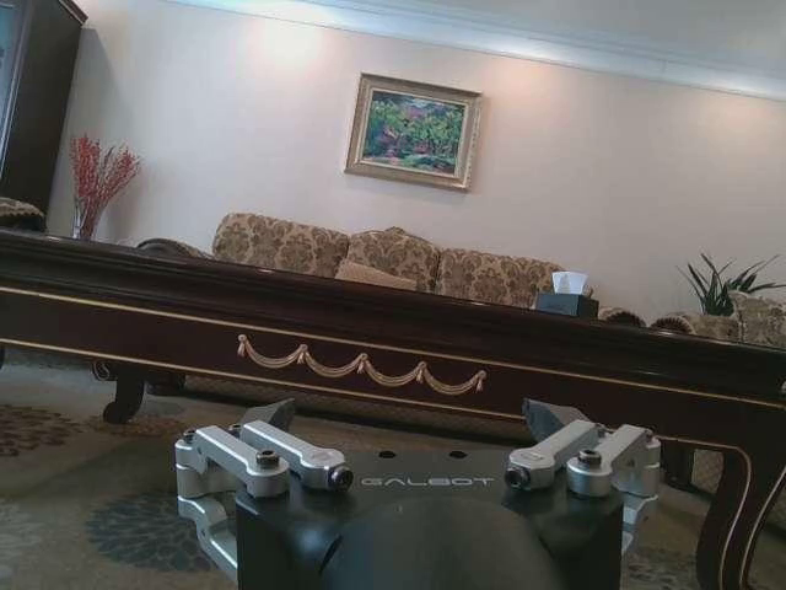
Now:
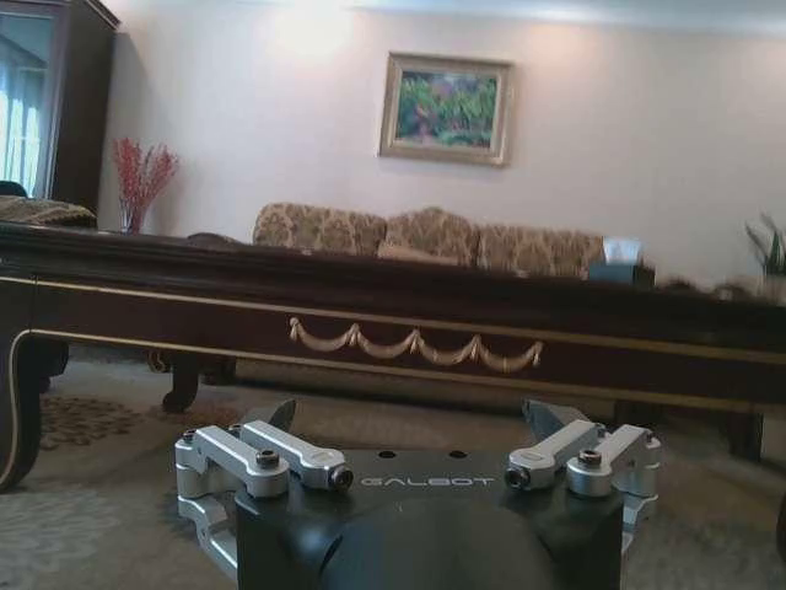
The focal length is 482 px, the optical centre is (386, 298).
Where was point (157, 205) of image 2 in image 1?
[114, 207]
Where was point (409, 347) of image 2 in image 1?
[356, 368]
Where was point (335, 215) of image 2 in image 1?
[298, 229]
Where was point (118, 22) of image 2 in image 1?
[85, 17]
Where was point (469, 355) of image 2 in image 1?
[415, 379]
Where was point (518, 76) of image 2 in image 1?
[485, 107]
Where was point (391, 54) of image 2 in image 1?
[363, 75]
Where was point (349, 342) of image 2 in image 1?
[296, 361]
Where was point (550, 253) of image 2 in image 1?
[507, 279]
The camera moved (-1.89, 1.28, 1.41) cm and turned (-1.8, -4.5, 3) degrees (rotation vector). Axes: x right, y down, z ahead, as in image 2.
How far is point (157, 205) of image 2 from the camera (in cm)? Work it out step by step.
Same point in image 1: (114, 207)
Lens distortion: small
Without the rotation = (114, 207) rotated by (1.8, 4.5, -3) degrees = (156, 208)
Disparity in y = 208 - 205 = 3 px, too small to triangulate
Depth by eye ≈ 318.6 cm
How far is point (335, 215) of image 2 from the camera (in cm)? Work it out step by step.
Same point in image 1: (298, 229)
Lens distortion: small
Without the rotation = (298, 229) rotated by (1.8, 4.5, -3) degrees = (332, 218)
Disparity in x = 332 - 335 = -3 px, too small to triangulate
Depth by eye ≈ 284.6 cm
